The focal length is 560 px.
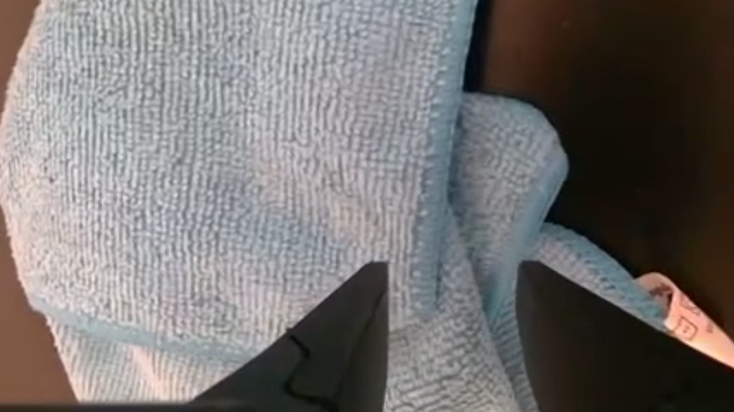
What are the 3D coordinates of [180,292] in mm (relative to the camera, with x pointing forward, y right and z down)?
(138, -45, 21)

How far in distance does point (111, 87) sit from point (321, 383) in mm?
99

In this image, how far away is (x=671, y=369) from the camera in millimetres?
62

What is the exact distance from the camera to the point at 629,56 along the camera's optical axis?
10.7cm

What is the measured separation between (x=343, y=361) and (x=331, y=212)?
2.41 inches

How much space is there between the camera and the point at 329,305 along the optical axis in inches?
3.34

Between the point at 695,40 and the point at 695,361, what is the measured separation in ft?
0.219

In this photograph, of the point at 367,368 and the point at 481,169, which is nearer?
the point at 367,368

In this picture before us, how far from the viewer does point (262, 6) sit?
0.119m

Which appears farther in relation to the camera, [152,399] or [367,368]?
[152,399]

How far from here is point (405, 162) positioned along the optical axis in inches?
4.59

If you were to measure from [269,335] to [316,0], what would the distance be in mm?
77

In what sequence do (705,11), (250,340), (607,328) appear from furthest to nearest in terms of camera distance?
(250,340), (705,11), (607,328)

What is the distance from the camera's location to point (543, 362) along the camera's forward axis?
0.089m

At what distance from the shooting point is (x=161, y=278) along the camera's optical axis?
138mm

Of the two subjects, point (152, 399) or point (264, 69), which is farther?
point (152, 399)

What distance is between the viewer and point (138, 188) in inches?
5.31

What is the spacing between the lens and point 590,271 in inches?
4.51

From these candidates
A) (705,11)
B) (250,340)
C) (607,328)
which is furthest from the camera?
(250,340)

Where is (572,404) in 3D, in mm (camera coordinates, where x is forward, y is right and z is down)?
(78, 29, 28)

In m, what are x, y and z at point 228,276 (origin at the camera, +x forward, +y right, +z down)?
(0.134, -0.032, 0.017)

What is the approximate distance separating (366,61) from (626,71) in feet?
0.173

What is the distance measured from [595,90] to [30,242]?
140 millimetres
